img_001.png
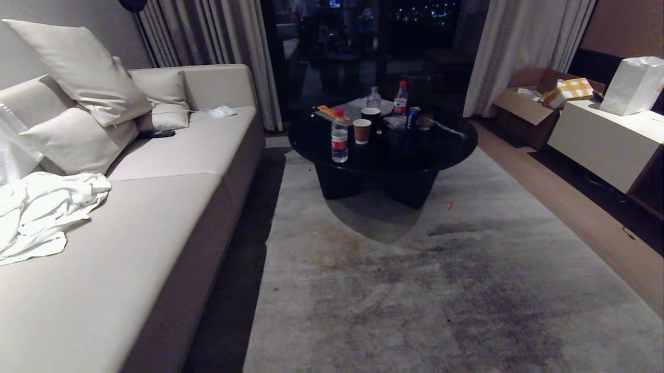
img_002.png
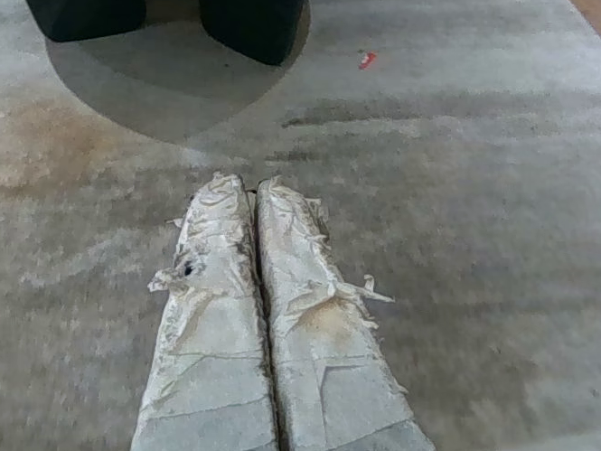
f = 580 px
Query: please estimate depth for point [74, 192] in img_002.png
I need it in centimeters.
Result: ~96.1 centimeters
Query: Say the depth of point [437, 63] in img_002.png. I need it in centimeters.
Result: ~127.7 centimeters
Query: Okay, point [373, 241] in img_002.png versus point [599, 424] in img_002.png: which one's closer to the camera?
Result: point [599, 424] in img_002.png
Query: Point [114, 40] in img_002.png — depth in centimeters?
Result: ~127.5 centimeters
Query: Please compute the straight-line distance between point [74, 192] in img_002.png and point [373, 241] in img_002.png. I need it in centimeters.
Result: ~50.6 centimeters
